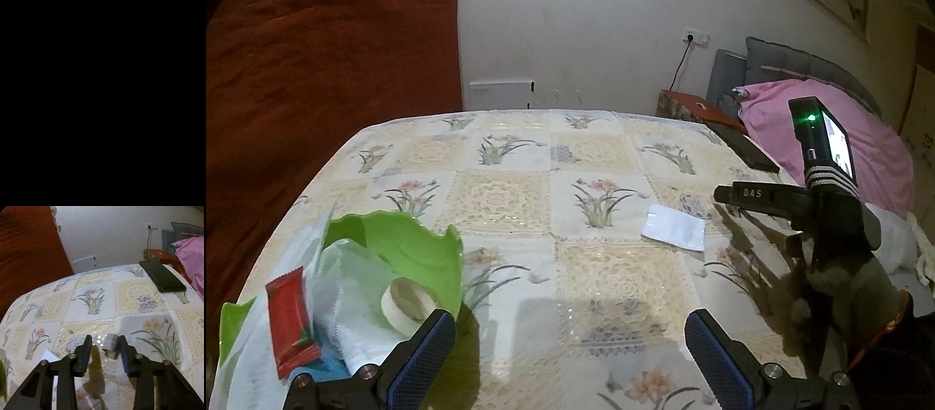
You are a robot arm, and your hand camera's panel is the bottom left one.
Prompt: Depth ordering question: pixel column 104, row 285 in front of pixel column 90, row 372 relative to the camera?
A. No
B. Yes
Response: A

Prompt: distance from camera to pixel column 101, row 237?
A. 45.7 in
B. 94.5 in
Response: A

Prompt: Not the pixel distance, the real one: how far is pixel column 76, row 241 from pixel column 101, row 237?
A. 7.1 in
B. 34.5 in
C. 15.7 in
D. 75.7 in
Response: C

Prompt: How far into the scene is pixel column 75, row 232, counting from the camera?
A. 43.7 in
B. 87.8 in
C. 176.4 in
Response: A

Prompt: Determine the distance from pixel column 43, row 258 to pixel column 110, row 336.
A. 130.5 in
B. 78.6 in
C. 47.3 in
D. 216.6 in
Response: C

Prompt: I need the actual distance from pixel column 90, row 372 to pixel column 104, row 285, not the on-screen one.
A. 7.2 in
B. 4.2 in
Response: A

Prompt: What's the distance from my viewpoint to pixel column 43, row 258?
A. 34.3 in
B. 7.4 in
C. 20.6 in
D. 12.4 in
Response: A

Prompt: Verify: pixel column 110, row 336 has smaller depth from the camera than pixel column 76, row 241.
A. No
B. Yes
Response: B

